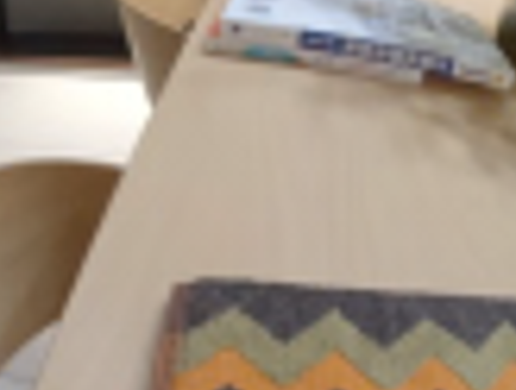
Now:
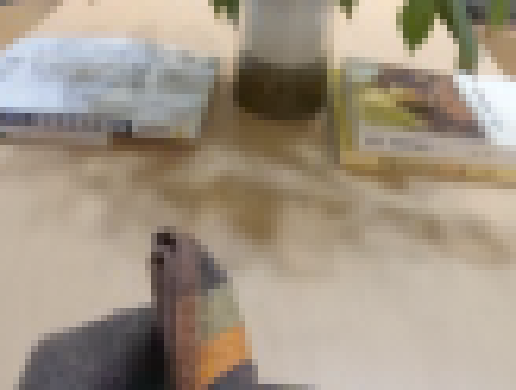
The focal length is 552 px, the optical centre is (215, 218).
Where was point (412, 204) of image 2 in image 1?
out of view
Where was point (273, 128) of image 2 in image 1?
out of view
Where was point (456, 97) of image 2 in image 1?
out of view
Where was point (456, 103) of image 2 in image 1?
out of view
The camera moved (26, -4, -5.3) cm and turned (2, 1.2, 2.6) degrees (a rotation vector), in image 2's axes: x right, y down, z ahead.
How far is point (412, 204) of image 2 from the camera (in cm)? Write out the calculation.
In image 1: out of view, so can't triangulate
Depth ~ 44.3 cm
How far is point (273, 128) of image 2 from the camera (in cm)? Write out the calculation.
In image 1: out of view, so can't triangulate
Depth ~ 53.2 cm
